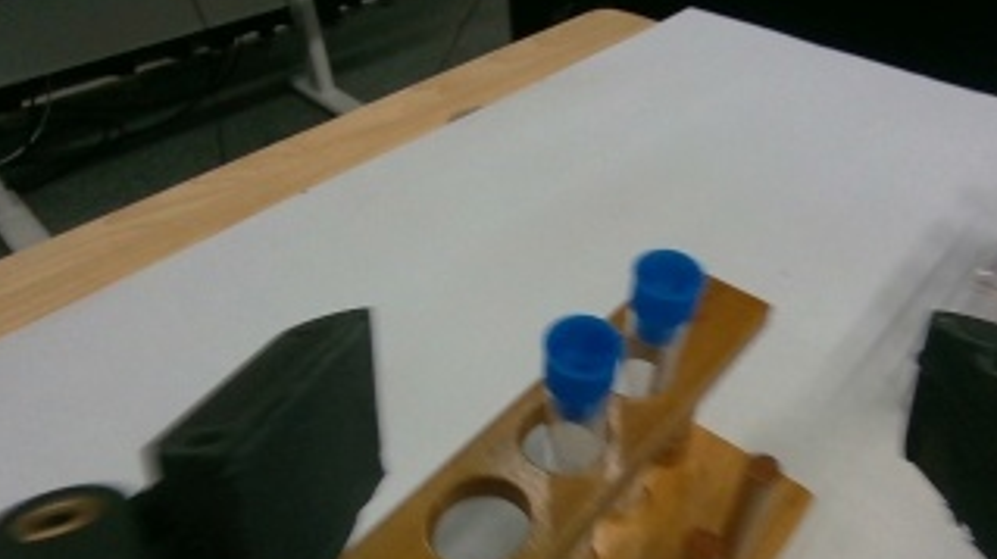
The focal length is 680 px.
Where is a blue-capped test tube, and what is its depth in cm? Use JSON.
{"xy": [667, 270], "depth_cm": 15.5}
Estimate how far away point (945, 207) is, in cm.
39.1
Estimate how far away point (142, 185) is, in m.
1.513
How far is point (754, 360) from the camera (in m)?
0.302
